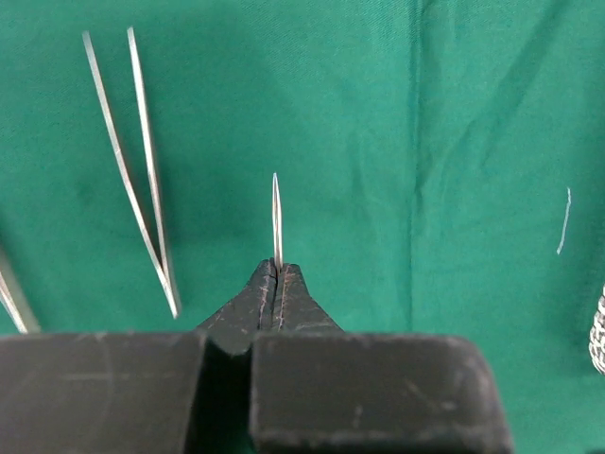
1. what depth is pixel (474, 193) at
That's 18.3 cm.
2. Which is nearer in depth, pixel (460, 99) or pixel (202, 276)?
Looks like pixel (460, 99).
3. i need the depth for pixel (555, 221)
I'd estimate 19.3 cm.
4. Which one's further back, pixel (93, 139) or pixel (133, 309)?
The more distant is pixel (133, 309).
5. Depth reading at pixel (175, 78)?
Pixel (175, 78) sits about 15.5 cm away.
